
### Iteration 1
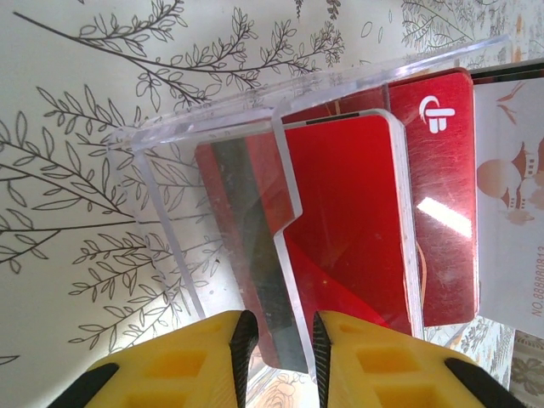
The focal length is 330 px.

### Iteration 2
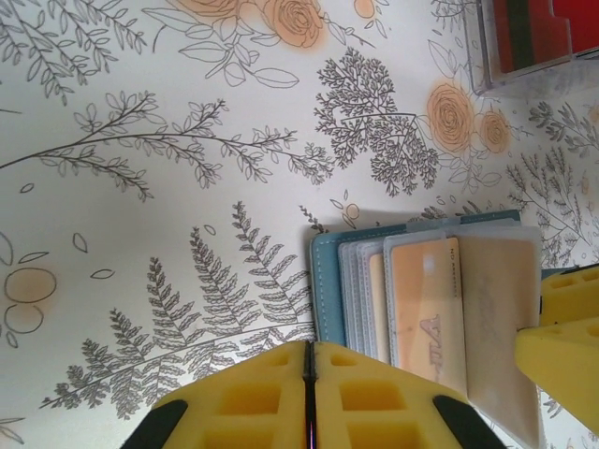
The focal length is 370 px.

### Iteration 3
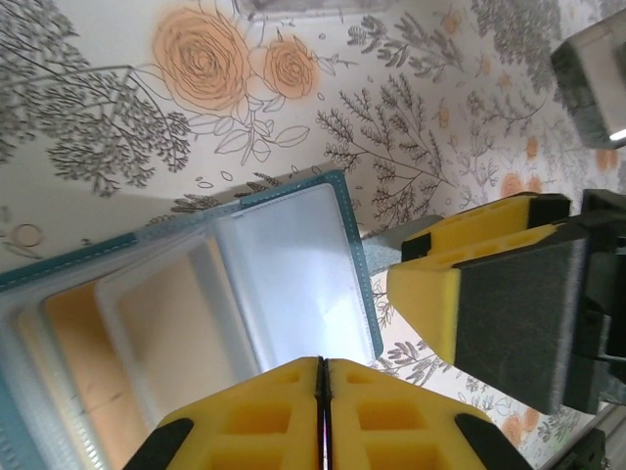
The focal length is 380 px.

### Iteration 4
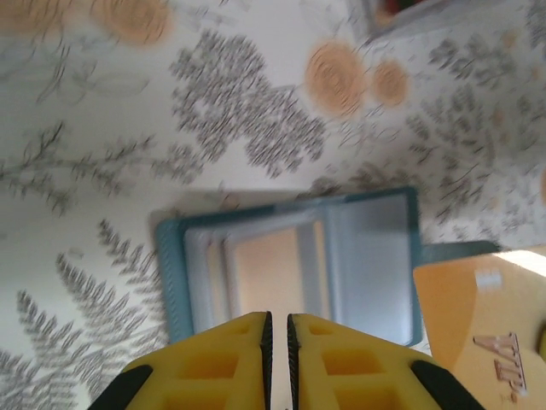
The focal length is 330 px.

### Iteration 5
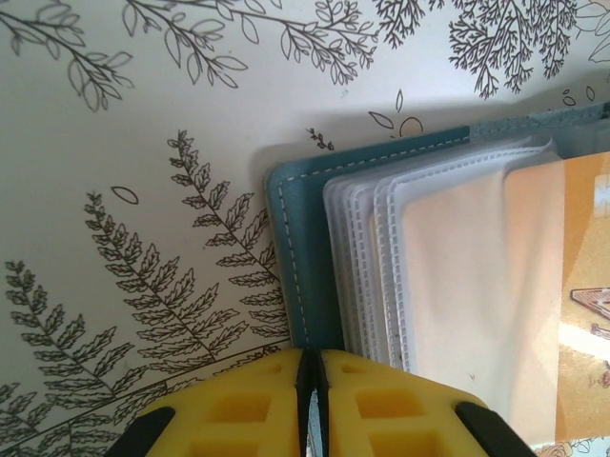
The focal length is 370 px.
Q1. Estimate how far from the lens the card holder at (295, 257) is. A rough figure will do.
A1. approximately 3 inches

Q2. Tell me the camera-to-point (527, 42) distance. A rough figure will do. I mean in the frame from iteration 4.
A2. approximately 11 inches

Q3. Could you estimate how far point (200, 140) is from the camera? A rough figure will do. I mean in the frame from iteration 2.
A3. approximately 5 inches

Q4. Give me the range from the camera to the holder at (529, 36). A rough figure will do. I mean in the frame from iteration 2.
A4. approximately 8 inches

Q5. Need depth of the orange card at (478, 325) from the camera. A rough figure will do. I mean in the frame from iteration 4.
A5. approximately 5 inches

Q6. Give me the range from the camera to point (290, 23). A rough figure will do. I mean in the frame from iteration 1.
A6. approximately 5 inches

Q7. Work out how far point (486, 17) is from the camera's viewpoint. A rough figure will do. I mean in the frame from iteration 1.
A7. approximately 11 inches

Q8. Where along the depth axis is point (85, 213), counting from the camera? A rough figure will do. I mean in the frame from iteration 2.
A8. approximately 5 inches

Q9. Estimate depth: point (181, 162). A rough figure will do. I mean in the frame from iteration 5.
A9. approximately 3 inches

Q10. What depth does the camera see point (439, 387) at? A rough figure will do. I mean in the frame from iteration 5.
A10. approximately 3 inches

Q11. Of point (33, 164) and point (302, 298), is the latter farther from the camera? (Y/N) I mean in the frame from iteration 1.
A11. Y

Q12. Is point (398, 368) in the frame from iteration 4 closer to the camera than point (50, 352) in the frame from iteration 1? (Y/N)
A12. Y

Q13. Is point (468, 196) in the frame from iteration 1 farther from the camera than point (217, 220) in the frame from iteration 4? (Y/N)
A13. N

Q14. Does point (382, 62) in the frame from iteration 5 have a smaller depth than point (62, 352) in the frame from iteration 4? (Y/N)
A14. Y

